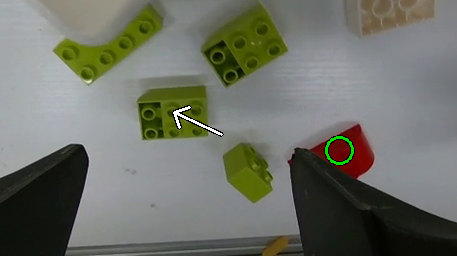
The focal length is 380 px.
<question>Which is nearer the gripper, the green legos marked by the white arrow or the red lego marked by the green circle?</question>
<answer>the green legos</answer>
